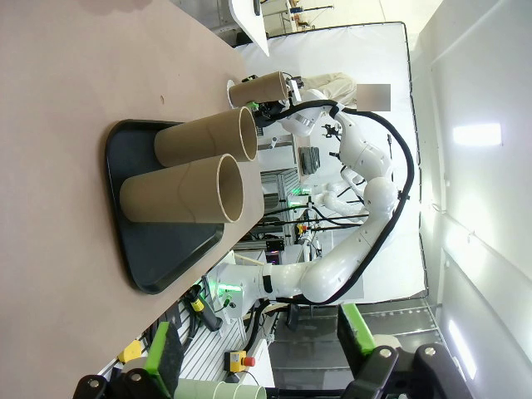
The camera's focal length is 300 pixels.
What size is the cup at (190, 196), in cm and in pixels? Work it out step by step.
True size ≈ 16.8 cm
Edge pixels: (123, 211), (242, 185)
Size in pixels = √((242 - 123)² + (211 - 185)²) = 122 px
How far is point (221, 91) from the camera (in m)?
0.808
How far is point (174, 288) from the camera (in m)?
0.517
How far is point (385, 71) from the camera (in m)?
3.119
